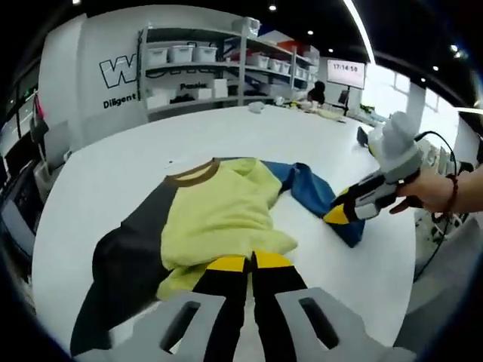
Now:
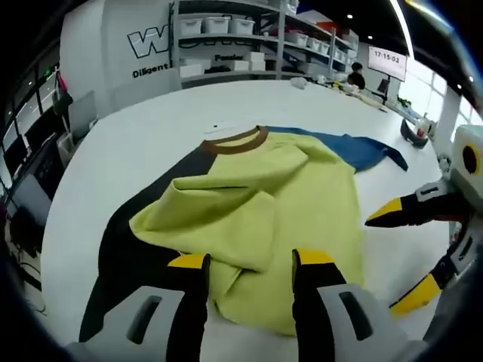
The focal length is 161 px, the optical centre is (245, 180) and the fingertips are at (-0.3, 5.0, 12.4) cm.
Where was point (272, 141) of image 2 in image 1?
[223, 171]
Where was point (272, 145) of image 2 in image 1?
[224, 174]
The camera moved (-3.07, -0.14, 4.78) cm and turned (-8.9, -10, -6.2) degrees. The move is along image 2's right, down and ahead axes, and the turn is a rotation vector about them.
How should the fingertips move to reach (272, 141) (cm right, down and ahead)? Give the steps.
In image 1: (223, 171)
Lens distortion: small
Corrected for the turn = (223, 171) rotated by (8.9, 10, 6.2) degrees = (254, 145)
Disparity in x = 254 - 272 = -18 px
Pixels from centre = 254 - 245 = 9 px
Depth = (focal length * move right - pixels from centre * move ahead) / disparity = (161 * (-3.07) - 9 * 4.78) / (-18) = (-494.27 - 43.02) / (-18) = -537.29 / (-18) = 29.8 cm
Right of the camera ~ 5.1 cm
Down from the camera ~ -7.6 cm
Offset = (right, down, depth) - fingertips = (5.1, -7.6, 29.8) - (-0.3, 5.0, 12.4) = (5.4, -12.6, 17.4) cm
Would the fingertips close on that exact spot? no
